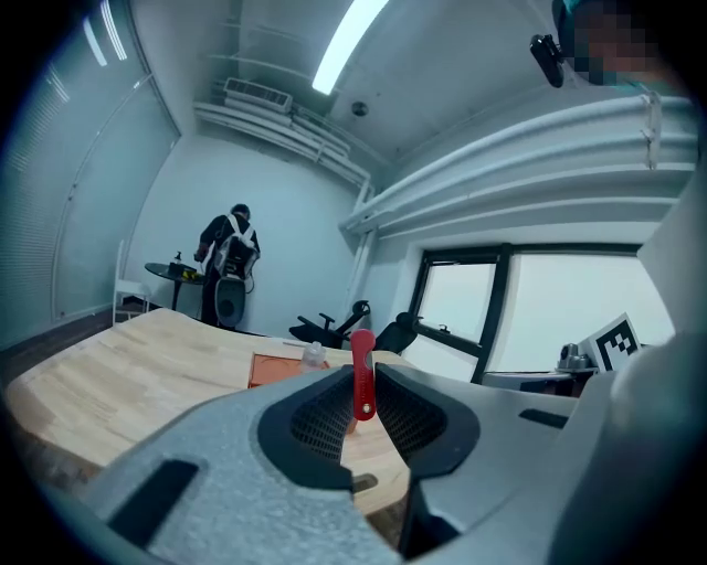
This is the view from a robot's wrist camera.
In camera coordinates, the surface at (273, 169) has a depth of 191.1 centimeters.
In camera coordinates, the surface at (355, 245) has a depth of 258.3 centimeters.
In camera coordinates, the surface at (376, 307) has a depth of 193.5 centimeters.
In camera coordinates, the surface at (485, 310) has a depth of 115.5 centimeters.
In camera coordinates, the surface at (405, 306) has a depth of 176.5 centimeters.
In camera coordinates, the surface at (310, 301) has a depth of 229.1 centimeters.
